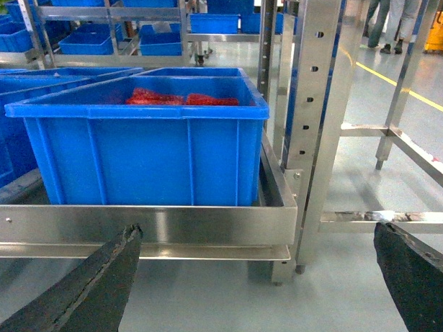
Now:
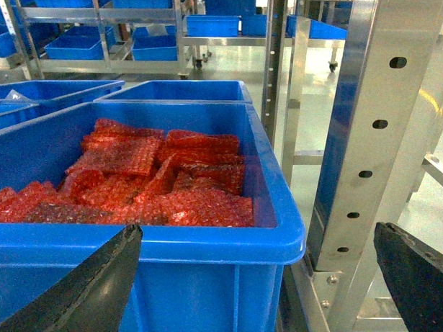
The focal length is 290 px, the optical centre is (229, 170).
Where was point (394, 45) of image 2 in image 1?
[316, 25]
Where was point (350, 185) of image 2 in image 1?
[301, 107]
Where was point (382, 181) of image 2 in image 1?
[319, 104]
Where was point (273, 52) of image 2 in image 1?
[266, 43]
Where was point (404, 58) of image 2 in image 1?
[322, 32]
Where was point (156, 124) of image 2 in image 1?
[177, 92]
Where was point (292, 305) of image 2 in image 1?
[271, 185]
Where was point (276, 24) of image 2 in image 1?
[268, 20]
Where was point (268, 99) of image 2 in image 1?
[262, 81]
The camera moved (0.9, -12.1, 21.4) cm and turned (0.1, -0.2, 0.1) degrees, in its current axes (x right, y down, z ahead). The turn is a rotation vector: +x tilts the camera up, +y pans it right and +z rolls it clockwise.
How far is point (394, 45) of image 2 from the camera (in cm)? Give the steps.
Match in image 1: (316, 25)
Lens distortion: small
Corrected for the turn = (316, 25) rotated by (-0.1, 0.2, -0.1) degrees = (317, 25)
Parallax in x = 317 - 394 = -77 px
Pixels from centre = 317 - 229 = 88 px
Depth = (focal length × move right - pixels from centre × move ahead) / parallax = (290 × 0.9 - 88 × 21.4) / (-77) = (261 - 1883.2) / (-77) = -1622.2 / (-77) = 21.1 cm
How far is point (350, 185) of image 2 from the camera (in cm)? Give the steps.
Match in image 1: (301, 107)
Lens distortion: small
Corrected for the turn = (301, 107) rotated by (-0.1, 0.2, -0.1) degrees = (302, 107)
Parallax in y = 107 - 185 = -78 px
Pixels from centre = 107 - 170 = -63 px
Depth = (focal length × move down - pixels from centre × move ahead) / parallax = (290 × (-12.1) - (-63) × 21.4) / (-78) = (-3509 - (-1348.2)) / (-78) = -2160.8 / (-78) = 27.7 cm
